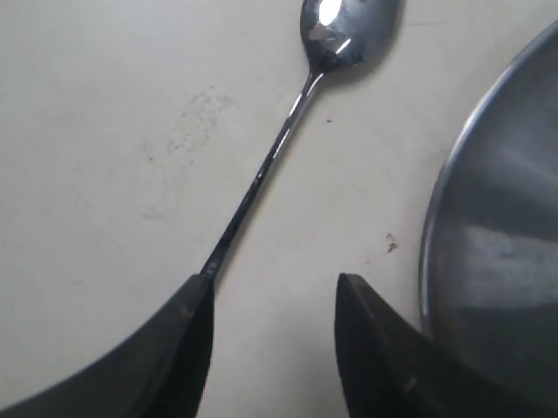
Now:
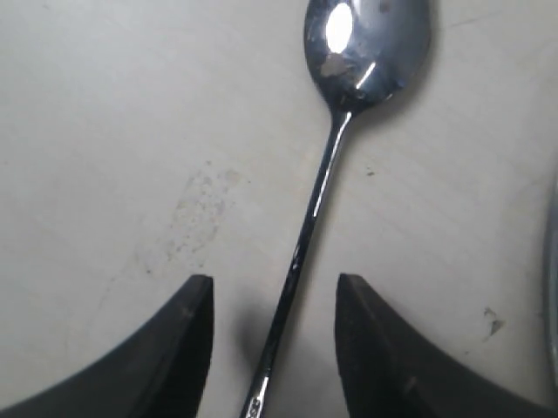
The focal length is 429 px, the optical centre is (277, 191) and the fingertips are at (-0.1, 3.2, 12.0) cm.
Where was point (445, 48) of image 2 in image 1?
[402, 40]
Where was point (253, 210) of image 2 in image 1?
[237, 129]
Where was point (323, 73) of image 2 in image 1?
[309, 37]
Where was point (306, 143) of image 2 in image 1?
[287, 88]
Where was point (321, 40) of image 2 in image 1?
[314, 13]
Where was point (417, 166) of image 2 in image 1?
[363, 122]
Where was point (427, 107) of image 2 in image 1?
[381, 81]
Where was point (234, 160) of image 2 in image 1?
[230, 89]
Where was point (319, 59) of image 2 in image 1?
[309, 26]
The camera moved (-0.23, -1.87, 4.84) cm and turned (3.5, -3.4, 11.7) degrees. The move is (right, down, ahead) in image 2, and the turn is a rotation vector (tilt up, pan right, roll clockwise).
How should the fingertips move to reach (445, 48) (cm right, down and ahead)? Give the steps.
Same point in image 1: (402, 40)
Lens distortion: small
With the camera's turn undone = (402, 40) rotated by (-3.5, 3.4, -11.7) degrees = (396, 42)
Shift in x = 396 − 445 = -49 px
Pixels from centre = 396 − 277 = 119 px
Depth = (focal length × move right − pixels from centre × move ahead) ÷ shift = (429 × (-0.23) − 119 × 4.84) ÷ (-49) = (-98.67 − 575.96) ÷ (-49) = -674.63 ÷ (-49) = 13.8 cm
Right of the camera = (x − centre x) × depth ÷ focal length = (445 − 277) × 13.8 ÷ 429 = 5.4 cm
Down from the camera = (y − centre y) × depth ÷ focal length = (48 − 191) × 13.8 ÷ 429 = -4.6 cm
From the fingertips = (right, down, depth) − fingertips = (5.4, -4.6, 13.8) − (-0.1, 3.2, 12.0) = (5.5, -7.8, 1.8) cm
If I closed now, would that point be between the fingertips? no
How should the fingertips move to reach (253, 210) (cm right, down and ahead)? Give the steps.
Same point in image 1: (237, 129)
Lens distortion: small
With the camera's turn undone = (237, 129) rotated by (-3.5, 3.4, -11.7) degrees = (254, 162)
Shift in y = 162 − 210 = -48 px
Pixels from centre = 162 − 191 = -29 px
Depth = (focal length × move down − pixels from centre × move ahead) ÷ shift = (429 × (-1.87) − (-29) × 4.84) ÷ (-48) = (-802.23 − (-140.36)) ÷ (-48) = -661.87 ÷ (-48) = 13.8 cm
Right of the camera = (x − centre x) × depth ÷ focal length = (253 − 277) × 13.8 ÷ 429 = -0.8 cm
Down from the camera = (y − centre y) × depth ÷ focal length = (210 − 191) × 13.8 ÷ 429 = 0.6 cm
From the fingertips = (right, down, depth) − fingertips = (-0.8, 0.6, 13.8) − (-0.1, 3.2, 12.0) = (-0.7, -2.6, 1.8) cm
If I closed now, would that point be between the fingertips? no
